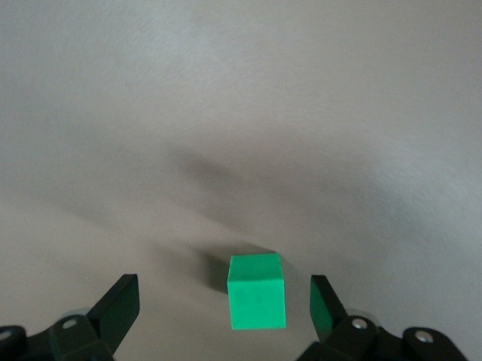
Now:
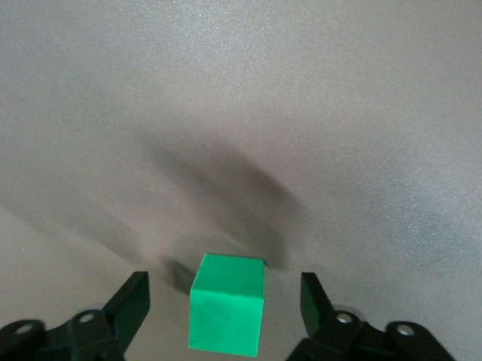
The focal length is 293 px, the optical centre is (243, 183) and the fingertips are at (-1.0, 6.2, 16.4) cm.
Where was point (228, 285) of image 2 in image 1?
[254, 275]
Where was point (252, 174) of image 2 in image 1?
[258, 184]
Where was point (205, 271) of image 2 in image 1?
[235, 268]
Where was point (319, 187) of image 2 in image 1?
[312, 188]
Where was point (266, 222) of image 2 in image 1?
[275, 221]
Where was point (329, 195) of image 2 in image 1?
[320, 193]
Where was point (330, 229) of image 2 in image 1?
[325, 220]
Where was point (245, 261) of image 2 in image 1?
[265, 255]
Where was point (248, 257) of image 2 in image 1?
[266, 252]
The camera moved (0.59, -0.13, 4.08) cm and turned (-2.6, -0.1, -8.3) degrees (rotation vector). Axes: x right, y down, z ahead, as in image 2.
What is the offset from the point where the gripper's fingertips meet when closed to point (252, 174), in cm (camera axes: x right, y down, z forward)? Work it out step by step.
Match in image 1: (258, 184)
Lens distortion: small
Corrected for the turn = (258, 184) rotated by (2.6, 0.1, 8.3) degrees = (259, 173)
Disparity in x = 259 - 252 = 7 px, too small to triangulate
Estimated depth ≈ 15.3 cm
Right of the camera = (x - centre x) × depth / focal length = (252 - 243) × 15.3 / 293 = 0.5 cm
Down from the camera = (y - centre y) × depth / focal length = (174 - 183) × 15.3 / 293 = -0.5 cm
From the fingertips = (right, down, depth) - fingertips = (0.5, -0.5, 15.3) - (-1.0, 6.2, 16.4) = (1.5, -6.7, -1.1) cm
Is that point where the fingertips would close? no
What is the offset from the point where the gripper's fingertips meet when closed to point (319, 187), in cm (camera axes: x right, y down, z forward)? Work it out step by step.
Match in image 1: (312, 188)
Lens distortion: small
Corrected for the turn = (312, 188) rotated by (2.6, 0.1, 8.3) degrees = (312, 185)
Disparity in x = 312 - 319 = -7 px, too small to triangulate
Estimated depth ≈ 15.2 cm
Right of the camera = (x - centre x) × depth / focal length = (319 - 243) × 15.2 / 293 = 3.9 cm
Down from the camera = (y - centre y) × depth / focal length = (187 - 183) × 15.2 / 293 = 0.2 cm
From the fingertips = (right, down, depth) - fingertips = (3.9, 0.2, 15.2) - (-1.0, 6.2, 16.4) = (4.9, -6.0, -1.2) cm
Is that point where the fingertips would close? no
